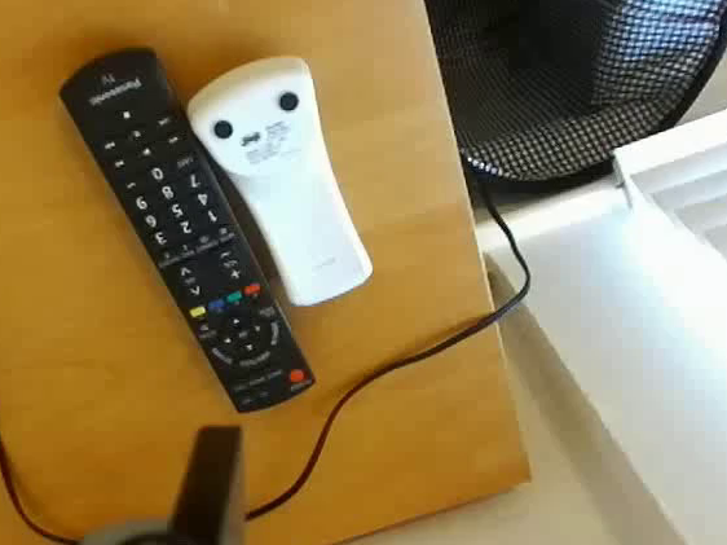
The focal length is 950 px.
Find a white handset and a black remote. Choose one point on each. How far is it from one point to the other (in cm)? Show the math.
White handset: pixel (287, 189), depth ≈ 47.9 cm
Black remote: pixel (190, 233), depth ≈ 48.6 cm
Gap across the image ≈ 5.4 cm
Depth gap = 48.6 - 47.9 = 0.7 cm
Distance = √(gap across the image² + depth gap²) = √(5.4² + 0.7²) = 5.4 cm
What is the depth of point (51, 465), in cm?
58.5
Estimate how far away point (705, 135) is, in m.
0.800
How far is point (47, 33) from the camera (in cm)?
45.1
